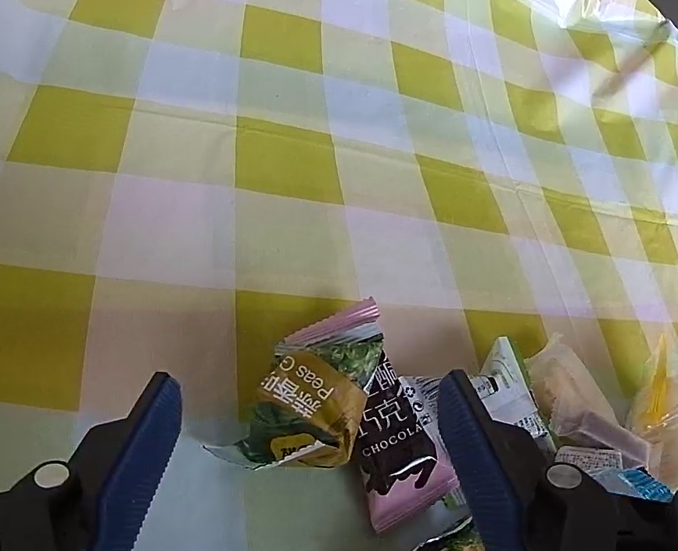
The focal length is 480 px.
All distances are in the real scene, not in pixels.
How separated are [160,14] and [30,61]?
95 mm

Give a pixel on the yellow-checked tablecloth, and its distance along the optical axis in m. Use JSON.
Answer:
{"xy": [231, 66], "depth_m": 0.269}

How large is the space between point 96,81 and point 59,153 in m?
0.055

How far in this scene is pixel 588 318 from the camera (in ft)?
0.909

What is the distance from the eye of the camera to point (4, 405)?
0.132m

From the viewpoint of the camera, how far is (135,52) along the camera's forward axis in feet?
0.799

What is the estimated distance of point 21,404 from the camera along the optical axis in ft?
0.444

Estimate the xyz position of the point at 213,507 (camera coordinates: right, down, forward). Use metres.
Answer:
(-0.041, 0.078, 0.145)

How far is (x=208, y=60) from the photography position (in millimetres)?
265

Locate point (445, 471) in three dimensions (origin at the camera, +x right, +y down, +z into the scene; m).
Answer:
(0.040, 0.072, 0.165)

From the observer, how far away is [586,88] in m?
0.413

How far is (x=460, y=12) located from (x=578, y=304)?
0.275 meters

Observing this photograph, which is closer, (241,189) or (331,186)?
(241,189)

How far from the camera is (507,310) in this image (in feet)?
0.824

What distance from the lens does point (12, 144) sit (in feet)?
0.605

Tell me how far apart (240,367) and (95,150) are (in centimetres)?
12.5

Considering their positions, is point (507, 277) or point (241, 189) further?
point (507, 277)

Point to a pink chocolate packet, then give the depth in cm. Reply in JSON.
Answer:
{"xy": [399, 451], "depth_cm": 16.1}

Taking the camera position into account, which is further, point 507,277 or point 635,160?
point 635,160
